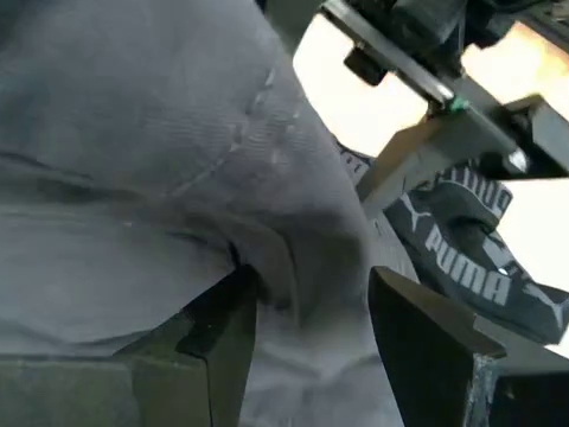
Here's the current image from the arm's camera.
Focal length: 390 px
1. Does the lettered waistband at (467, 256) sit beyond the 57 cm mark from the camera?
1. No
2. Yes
1
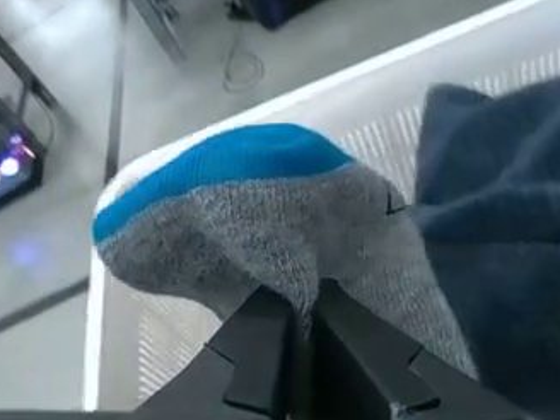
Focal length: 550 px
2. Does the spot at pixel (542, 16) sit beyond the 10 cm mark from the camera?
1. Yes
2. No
1
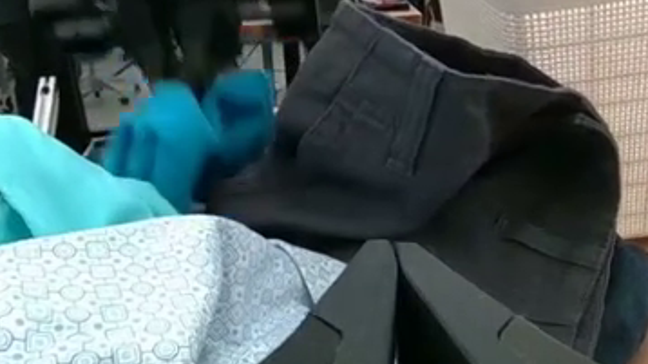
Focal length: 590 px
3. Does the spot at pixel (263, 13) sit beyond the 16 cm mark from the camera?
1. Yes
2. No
1
